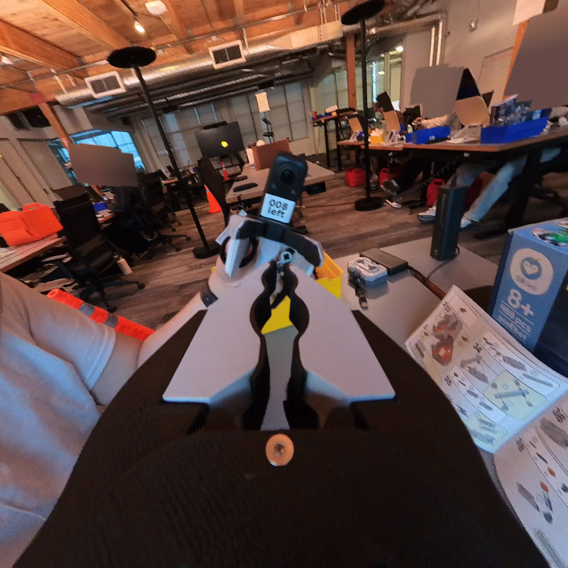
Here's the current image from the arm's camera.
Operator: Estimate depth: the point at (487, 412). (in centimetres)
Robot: It's roughly 26.3cm from the lens.
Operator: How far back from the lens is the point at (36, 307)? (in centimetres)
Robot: I'd say 30.7cm.
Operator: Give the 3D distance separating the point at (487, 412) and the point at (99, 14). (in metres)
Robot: Around 6.917m, point to point.
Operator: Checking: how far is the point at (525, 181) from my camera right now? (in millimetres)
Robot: Estimated at 1780mm.
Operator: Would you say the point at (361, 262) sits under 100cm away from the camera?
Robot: Yes.
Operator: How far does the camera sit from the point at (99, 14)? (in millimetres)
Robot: That's 4048mm.
